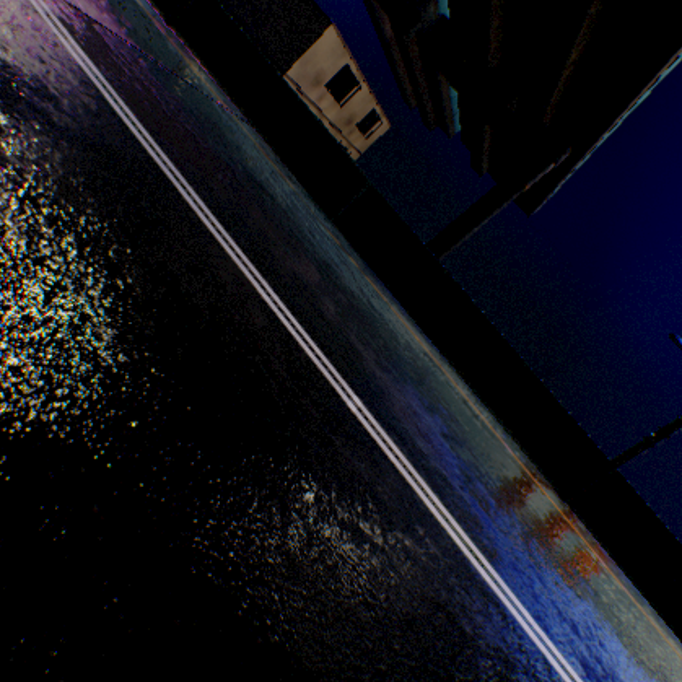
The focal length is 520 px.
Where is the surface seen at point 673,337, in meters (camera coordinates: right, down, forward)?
(6.99, -0.09, 11.34)

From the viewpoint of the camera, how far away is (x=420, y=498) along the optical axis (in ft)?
17.0

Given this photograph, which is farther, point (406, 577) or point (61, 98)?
point (61, 98)

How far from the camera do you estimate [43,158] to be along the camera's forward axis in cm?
360

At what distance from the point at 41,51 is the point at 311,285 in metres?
4.05

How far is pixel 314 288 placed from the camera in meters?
7.25

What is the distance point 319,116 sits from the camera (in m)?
29.3

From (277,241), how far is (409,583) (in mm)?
4892

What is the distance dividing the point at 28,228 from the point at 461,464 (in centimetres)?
600

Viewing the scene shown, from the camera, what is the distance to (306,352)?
5.32 meters

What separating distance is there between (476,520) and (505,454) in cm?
455

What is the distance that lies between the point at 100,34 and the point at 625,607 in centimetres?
1271

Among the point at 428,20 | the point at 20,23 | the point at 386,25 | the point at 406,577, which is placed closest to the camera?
the point at 406,577

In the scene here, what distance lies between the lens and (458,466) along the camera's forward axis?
7.07 m

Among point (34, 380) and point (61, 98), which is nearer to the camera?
point (34, 380)

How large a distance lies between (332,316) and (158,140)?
3091mm

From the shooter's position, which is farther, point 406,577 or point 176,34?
point 176,34

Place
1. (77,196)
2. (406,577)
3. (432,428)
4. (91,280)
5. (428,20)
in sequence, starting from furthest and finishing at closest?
(428,20)
(432,428)
(406,577)
(77,196)
(91,280)

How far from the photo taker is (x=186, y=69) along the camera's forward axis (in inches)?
431

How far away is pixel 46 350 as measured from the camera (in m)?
2.46

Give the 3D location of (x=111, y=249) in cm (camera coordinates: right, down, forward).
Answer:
(-161, -64, 355)

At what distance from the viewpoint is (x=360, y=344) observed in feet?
23.7

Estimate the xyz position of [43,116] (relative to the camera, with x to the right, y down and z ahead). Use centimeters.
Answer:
(-242, -183, 403)
